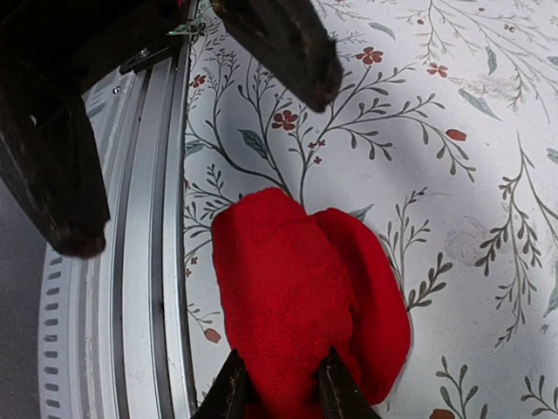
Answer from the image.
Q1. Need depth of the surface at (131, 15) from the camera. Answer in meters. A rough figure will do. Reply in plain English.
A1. Close to 0.08 m.

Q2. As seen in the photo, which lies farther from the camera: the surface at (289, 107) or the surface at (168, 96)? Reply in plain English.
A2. It would be the surface at (168, 96).

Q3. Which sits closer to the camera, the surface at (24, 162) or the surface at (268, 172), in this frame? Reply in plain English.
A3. Going with the surface at (24, 162).

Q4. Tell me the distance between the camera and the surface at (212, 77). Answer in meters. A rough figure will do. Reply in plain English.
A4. Estimated at 0.21 m.

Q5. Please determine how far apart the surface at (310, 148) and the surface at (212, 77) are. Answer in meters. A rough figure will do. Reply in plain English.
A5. My estimate is 0.11 m.

